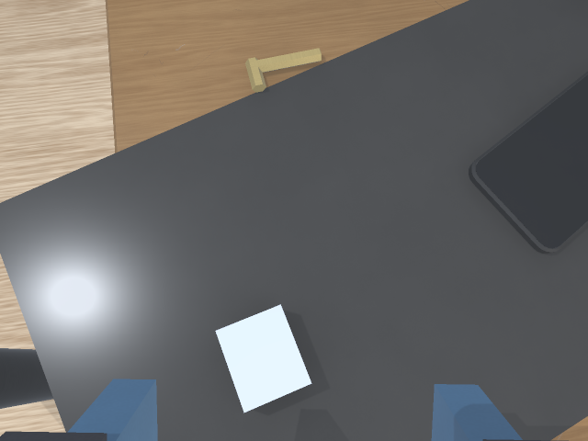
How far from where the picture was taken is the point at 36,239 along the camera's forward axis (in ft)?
0.901

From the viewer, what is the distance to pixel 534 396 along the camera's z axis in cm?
26.3

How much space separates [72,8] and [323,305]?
1166 mm

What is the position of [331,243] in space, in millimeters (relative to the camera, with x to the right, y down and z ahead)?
(23, 14, 282)

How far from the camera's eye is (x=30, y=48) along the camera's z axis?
1093mm

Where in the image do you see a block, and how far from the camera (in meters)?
(263, 357), 0.238 meters

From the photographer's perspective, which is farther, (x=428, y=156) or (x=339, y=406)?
(x=428, y=156)

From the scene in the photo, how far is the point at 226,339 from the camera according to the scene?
0.788ft

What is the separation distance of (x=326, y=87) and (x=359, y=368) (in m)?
0.181

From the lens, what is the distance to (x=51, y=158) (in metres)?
1.018

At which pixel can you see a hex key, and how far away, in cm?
(277,63), 30.8 cm

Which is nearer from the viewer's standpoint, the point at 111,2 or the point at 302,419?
the point at 302,419

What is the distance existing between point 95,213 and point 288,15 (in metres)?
0.188

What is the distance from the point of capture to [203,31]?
322 mm

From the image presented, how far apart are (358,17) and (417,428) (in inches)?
10.61

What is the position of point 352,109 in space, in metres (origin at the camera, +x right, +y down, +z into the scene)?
(0.039, -0.073, 0.309)

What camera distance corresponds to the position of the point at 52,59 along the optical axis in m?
1.087

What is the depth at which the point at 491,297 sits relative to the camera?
0.911 feet

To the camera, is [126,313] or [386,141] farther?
[386,141]
